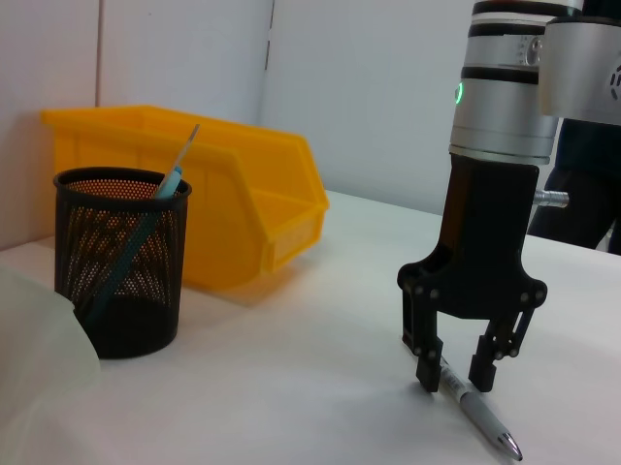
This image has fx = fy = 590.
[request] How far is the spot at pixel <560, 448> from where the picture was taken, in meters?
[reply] ~0.346 meters
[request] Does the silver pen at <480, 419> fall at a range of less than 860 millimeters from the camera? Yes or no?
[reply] Yes
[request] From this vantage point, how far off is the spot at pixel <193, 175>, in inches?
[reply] ~18.0 inches
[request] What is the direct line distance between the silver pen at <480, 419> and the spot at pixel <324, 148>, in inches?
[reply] ~25.1 inches
